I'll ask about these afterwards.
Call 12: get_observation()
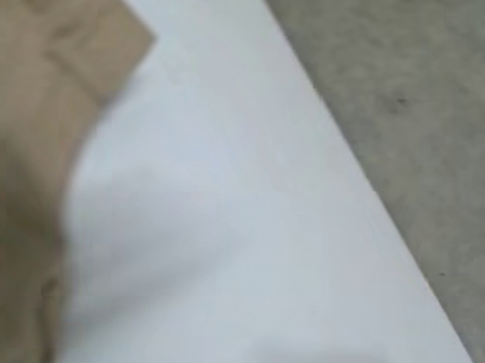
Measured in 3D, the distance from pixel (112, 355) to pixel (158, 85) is 23.2 cm.
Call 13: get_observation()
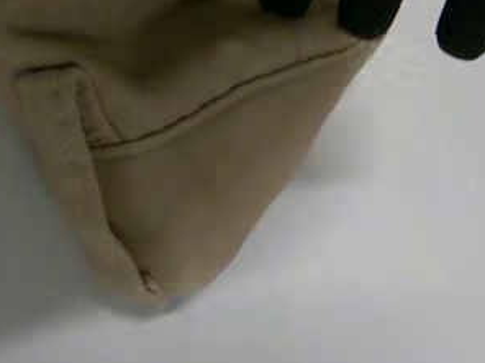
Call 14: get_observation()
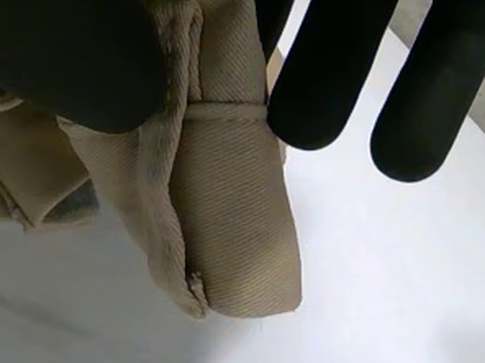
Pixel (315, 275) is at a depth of 26.5 cm.
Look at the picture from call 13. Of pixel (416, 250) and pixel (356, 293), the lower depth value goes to pixel (356, 293).
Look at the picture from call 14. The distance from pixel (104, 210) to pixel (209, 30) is 11.6 cm.
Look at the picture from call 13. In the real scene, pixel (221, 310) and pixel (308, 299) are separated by 3.3 cm, point to point.
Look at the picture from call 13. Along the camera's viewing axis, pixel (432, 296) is 23.4 cm out.
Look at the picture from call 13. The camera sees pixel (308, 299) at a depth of 19.2 cm.
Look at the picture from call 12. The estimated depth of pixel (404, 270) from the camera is 69.7 cm.
